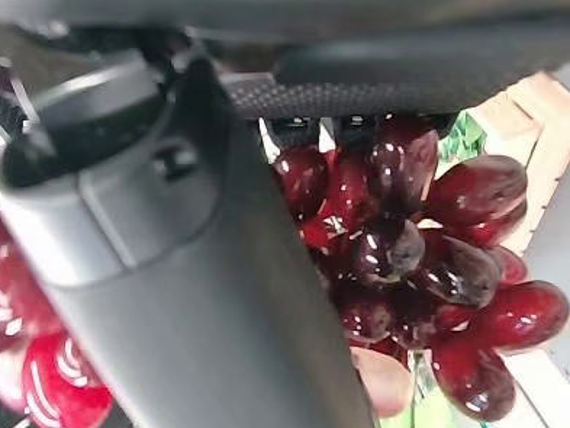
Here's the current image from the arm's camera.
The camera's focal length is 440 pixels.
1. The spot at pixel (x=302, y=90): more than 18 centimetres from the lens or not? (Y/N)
N.
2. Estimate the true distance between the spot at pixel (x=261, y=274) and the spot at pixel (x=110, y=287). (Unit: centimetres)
It comes to 1.9 centimetres.
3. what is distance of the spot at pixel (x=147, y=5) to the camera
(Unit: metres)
Around 0.048 metres.
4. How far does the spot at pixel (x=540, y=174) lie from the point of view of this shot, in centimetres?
Depth: 58.2 centimetres.
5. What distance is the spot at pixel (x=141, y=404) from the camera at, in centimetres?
6.0 centimetres, roughly.
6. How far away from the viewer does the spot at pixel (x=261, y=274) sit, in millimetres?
Approximately 61 millimetres.
